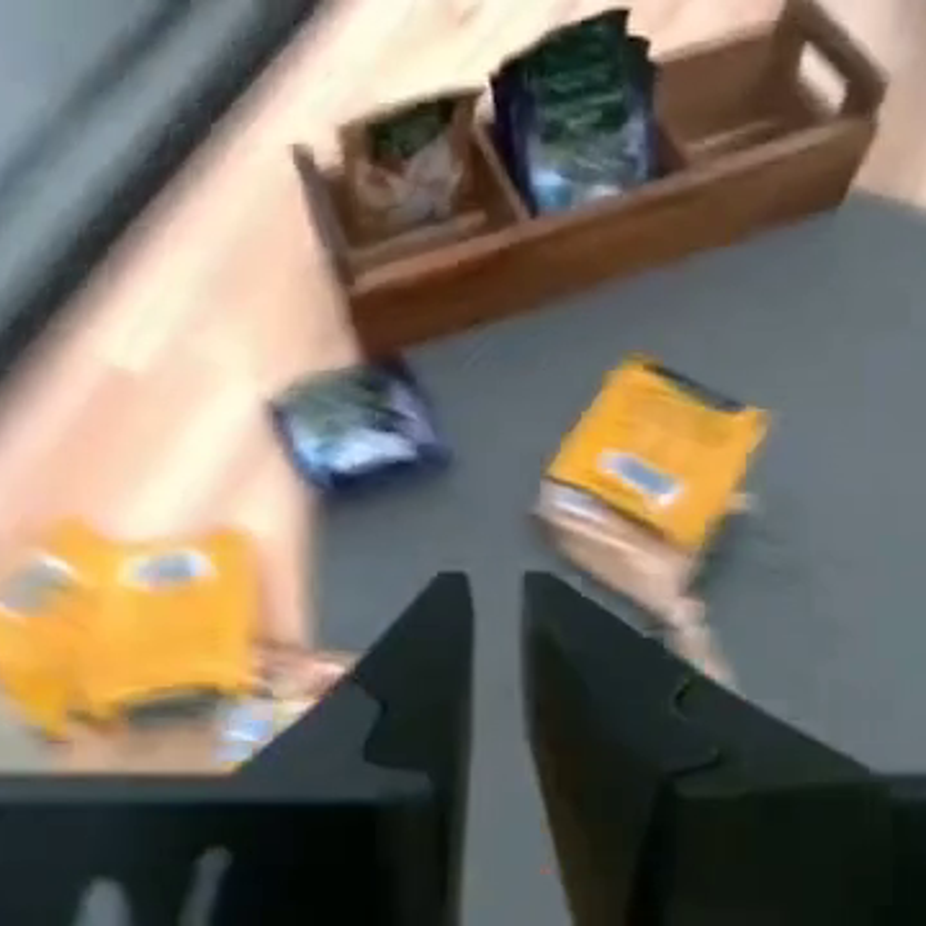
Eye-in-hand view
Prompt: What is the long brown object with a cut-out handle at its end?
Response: A wooden box with compartments

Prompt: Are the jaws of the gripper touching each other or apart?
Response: Apart

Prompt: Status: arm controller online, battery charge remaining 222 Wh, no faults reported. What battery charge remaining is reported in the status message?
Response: 222 Wh

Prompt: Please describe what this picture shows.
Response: A gripper with two dark jaws is positioned above a grey surface on which there are yellow and dark blue packets and a brown divided wooden box holding more packets.

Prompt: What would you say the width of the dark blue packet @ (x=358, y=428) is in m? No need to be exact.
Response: 0.06 m

